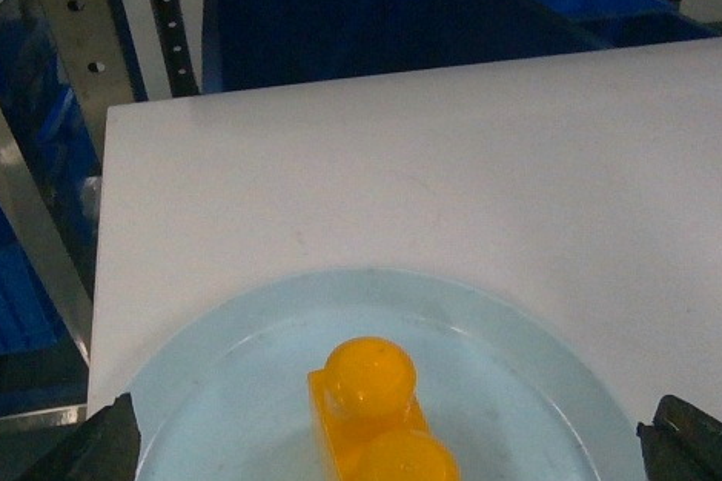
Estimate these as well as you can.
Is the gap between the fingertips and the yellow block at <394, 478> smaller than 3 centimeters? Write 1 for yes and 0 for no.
0
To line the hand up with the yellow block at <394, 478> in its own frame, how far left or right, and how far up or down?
right by 0.7 centimeters, down by 4.5 centimeters
